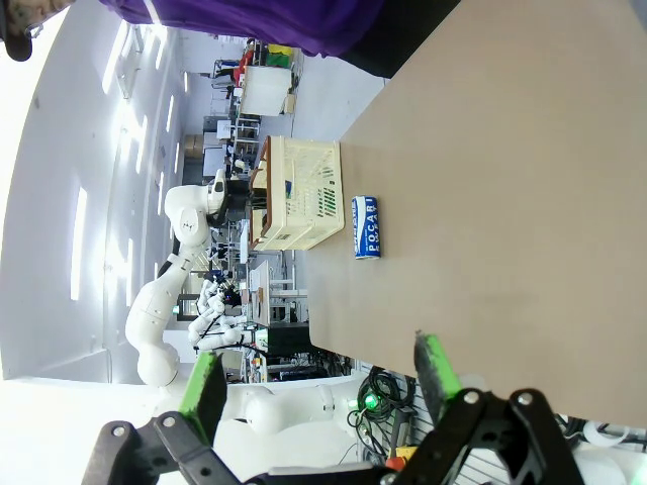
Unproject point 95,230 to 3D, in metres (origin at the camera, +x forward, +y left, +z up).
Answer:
(2.946, 2.126, 0.175)

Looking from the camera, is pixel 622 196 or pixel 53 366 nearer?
pixel 622 196

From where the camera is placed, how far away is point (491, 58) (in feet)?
1.479

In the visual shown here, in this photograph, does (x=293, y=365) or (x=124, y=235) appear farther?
(x=124, y=235)

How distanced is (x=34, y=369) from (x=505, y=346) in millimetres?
2702

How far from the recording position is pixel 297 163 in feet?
3.029

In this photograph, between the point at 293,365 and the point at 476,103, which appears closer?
the point at 476,103

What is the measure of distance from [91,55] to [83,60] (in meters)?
0.158

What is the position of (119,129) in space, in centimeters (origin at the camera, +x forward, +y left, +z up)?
(334.4, 218.2, 128.0)

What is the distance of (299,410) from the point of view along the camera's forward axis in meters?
0.957

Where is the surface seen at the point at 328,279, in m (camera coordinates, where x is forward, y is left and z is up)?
(1.169, -0.012, -0.095)

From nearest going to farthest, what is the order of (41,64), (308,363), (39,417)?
(39,417) < (41,64) < (308,363)

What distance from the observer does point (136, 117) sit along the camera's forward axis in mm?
3702

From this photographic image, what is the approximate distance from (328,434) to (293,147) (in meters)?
0.860

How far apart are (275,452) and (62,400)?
720mm

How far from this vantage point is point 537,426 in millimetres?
83

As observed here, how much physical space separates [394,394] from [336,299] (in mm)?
332

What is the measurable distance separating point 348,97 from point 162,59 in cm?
335.3

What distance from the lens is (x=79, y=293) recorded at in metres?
2.598

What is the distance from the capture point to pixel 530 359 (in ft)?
1.225

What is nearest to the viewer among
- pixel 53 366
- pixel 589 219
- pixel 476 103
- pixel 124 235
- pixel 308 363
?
pixel 589 219

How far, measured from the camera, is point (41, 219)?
2065 millimetres

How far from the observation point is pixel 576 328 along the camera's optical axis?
31.3cm
